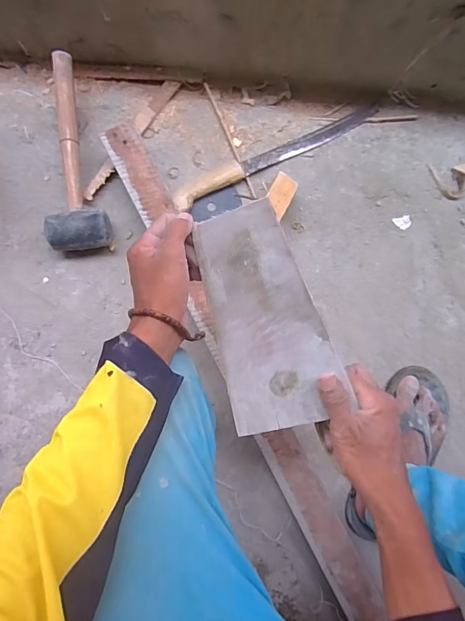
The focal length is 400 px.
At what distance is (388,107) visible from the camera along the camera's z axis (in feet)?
2.391

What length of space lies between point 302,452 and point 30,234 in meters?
0.549

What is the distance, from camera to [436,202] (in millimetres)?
712

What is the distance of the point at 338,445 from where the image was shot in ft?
1.175

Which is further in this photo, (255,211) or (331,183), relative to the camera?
(331,183)

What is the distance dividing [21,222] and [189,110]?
34.0 centimetres

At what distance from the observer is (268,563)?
62.3 centimetres

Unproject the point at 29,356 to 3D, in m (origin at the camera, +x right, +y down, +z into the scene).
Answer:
(-0.318, 0.072, 0.627)

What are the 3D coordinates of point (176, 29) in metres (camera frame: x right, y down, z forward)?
(-0.088, -0.439, 0.628)

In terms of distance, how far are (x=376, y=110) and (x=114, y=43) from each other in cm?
46.4

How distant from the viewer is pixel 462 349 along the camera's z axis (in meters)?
0.694

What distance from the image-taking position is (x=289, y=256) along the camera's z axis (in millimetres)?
369

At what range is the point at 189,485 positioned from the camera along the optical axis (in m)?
0.360

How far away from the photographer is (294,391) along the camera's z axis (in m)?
0.383

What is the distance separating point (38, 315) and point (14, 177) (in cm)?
23.2

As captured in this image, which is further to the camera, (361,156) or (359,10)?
(361,156)

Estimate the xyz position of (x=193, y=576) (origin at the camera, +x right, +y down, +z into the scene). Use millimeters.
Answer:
(-33, 223, 336)

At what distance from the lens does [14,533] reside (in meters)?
0.276

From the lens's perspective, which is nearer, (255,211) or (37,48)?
(255,211)

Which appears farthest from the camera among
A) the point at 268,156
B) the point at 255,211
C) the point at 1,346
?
the point at 268,156

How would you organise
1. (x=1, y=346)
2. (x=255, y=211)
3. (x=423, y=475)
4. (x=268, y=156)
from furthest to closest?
(x=268, y=156) → (x=1, y=346) → (x=423, y=475) → (x=255, y=211)

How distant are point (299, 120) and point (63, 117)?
39.3 centimetres
